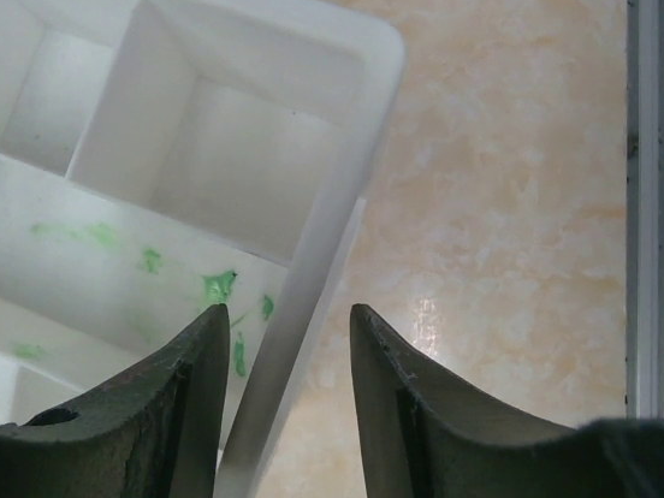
pixel (167, 185) further from lens than pixel (326, 278)
True or false?
true
dist pixel (57, 256) to pixel (326, 278)?
~11.5 centimetres
closer to camera: pixel (148, 440) or pixel (57, 256)?
Should be pixel (148, 440).
For this image, is the camera closer to pixel (396, 7) or not, when compared with pixel (374, 29)? True or false?
false
Need depth of pixel (233, 1) from the camera.
It's 12.5 centimetres away.
